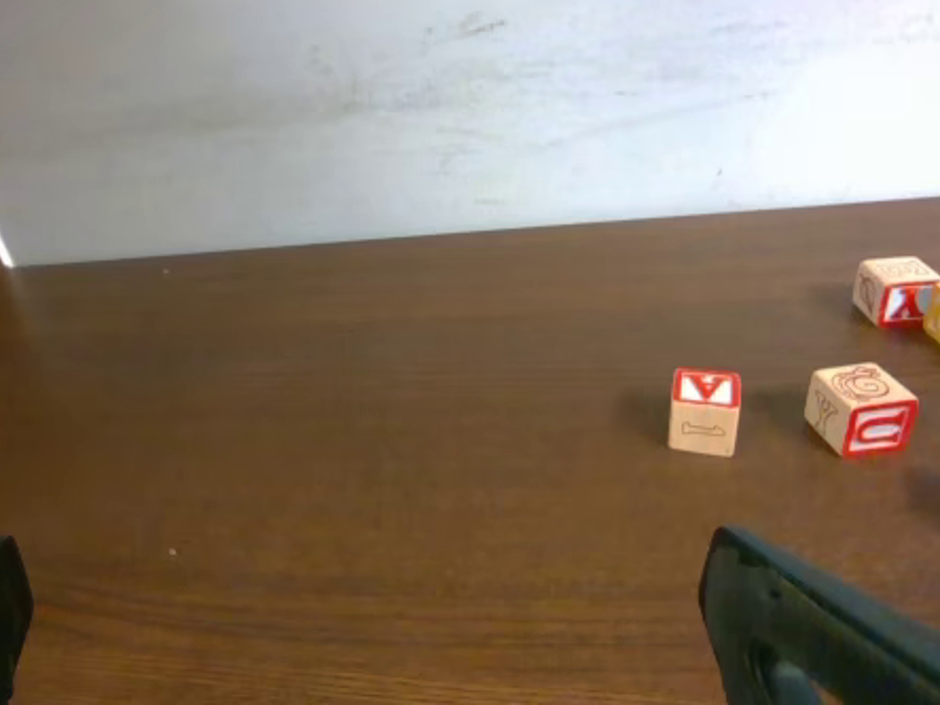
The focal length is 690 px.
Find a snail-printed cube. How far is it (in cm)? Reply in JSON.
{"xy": [860, 405], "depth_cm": 30.8}
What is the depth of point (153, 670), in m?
0.282
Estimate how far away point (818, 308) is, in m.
0.433
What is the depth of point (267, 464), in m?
0.385
